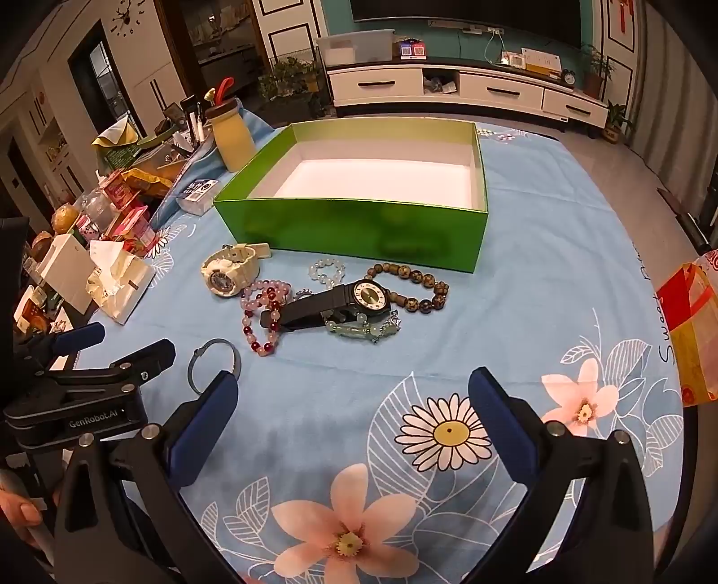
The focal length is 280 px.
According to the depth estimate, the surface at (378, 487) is 6.2 inches from the camera.
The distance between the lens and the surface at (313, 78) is 59.6 inches.
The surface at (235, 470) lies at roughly 6.9 inches from the camera.
